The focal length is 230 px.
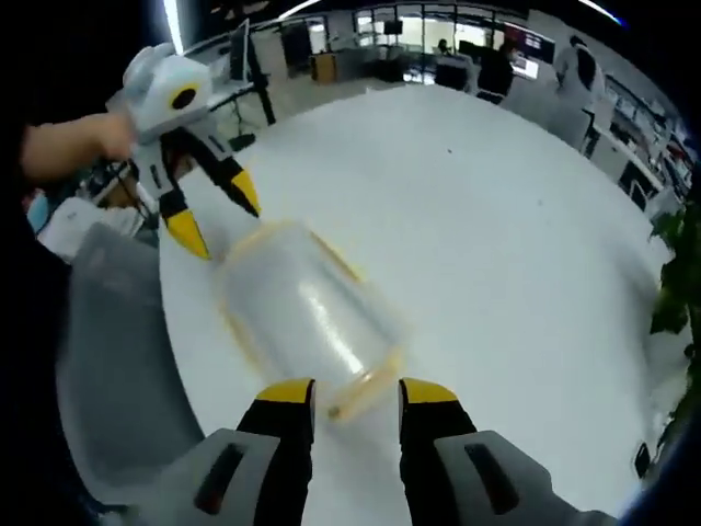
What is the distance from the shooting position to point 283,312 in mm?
253

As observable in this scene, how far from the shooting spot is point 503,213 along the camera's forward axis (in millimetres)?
304

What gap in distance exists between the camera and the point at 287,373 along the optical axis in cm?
21.6

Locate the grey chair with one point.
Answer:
(110, 362)

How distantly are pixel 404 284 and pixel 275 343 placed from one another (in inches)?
6.22

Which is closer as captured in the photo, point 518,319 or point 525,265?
point 518,319

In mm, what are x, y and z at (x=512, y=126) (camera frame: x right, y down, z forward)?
(511, -467, 517)

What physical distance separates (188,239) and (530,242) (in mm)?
411

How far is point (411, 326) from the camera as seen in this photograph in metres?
0.231

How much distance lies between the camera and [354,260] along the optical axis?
281 millimetres

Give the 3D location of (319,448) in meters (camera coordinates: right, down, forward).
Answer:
(-0.034, 0.171, 0.172)

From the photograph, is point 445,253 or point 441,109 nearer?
point 445,253

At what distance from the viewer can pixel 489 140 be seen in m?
0.443

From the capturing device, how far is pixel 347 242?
0.296 meters

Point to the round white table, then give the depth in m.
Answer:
(494, 219), 0.297 m

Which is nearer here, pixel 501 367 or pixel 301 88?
pixel 501 367

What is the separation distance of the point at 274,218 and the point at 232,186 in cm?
14.6

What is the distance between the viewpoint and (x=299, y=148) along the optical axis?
46.0 cm

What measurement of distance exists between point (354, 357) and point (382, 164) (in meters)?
0.329
